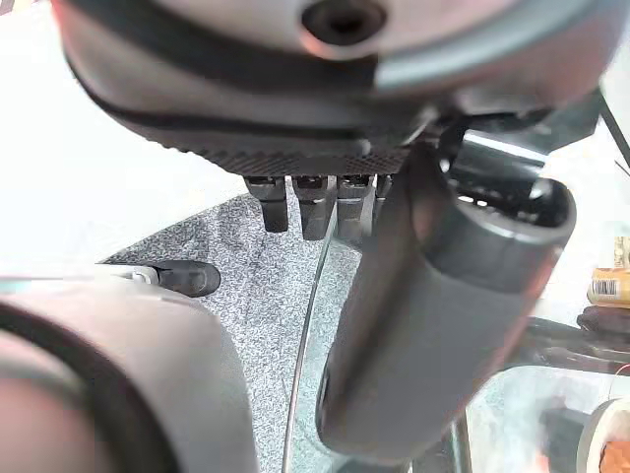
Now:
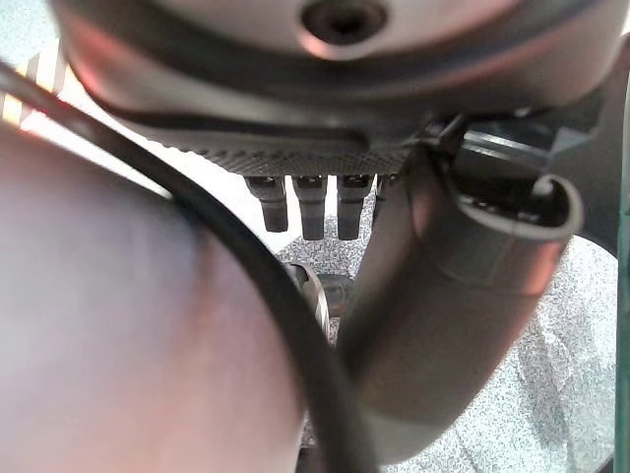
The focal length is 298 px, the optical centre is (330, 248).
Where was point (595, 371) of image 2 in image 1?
hidden
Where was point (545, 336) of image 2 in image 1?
hidden
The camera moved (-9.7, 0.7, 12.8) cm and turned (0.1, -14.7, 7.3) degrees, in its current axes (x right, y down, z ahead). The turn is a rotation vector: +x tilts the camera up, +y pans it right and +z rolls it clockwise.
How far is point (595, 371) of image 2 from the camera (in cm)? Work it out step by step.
Same point in image 1: hidden, so can't triangulate
Depth ≈ 57.2 cm
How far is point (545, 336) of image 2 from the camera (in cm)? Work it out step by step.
Same point in image 1: hidden, so can't triangulate
Depth ≈ 56.5 cm
